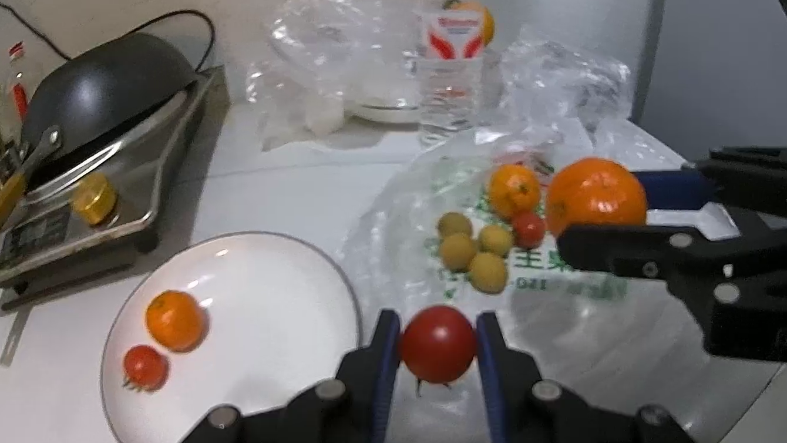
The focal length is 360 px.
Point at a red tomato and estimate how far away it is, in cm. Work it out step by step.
Position in the image: (439, 343)
Edge pixels: (407, 369), (470, 321)
Size in pixels = √((470 - 407)² + (369 - 321)²) = 79 px
Real size ≈ 2.5 cm
Distance from the camera = focal length · real size / size in pixels = 360 · 2.5 / 79 = 11.4 cm
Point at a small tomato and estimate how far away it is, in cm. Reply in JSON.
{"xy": [143, 366], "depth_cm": 14.9}
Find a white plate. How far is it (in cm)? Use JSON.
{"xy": [274, 277], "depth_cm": 22.6}
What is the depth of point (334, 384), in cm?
7.8
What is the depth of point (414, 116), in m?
0.408
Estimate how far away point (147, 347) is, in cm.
15.8
